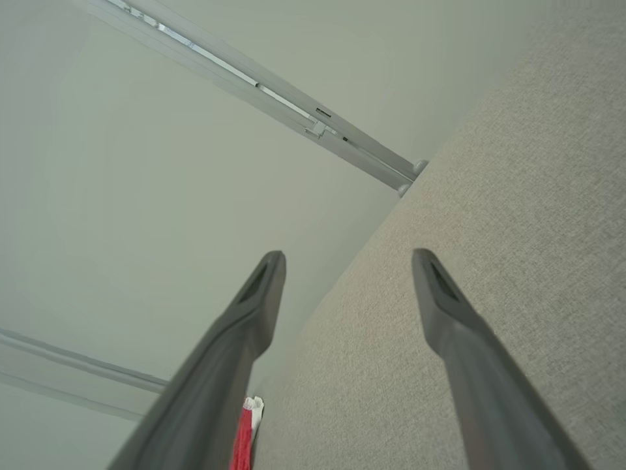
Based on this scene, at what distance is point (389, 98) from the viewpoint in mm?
645

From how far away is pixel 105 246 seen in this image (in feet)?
2.728

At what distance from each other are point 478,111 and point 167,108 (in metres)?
0.593

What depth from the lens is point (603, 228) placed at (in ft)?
0.513

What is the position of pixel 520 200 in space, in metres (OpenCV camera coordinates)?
(0.147, -0.025, 0.216)

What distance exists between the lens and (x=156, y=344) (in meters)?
0.999

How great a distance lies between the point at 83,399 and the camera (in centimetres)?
93.7

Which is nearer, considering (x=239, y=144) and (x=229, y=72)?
(x=229, y=72)

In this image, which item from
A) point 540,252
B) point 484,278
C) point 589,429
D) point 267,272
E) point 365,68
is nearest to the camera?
point 267,272

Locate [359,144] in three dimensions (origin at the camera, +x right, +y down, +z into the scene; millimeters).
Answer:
(102, -197, 693)

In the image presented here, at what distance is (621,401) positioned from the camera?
0.122 meters

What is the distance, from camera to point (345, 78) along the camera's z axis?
631 mm

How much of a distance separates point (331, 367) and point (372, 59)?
22.02 inches

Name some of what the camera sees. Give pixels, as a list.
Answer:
- garment (245,434)

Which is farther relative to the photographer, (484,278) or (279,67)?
(279,67)

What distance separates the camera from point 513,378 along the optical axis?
0.062m

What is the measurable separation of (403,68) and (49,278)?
3.336ft

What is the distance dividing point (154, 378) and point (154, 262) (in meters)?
0.469
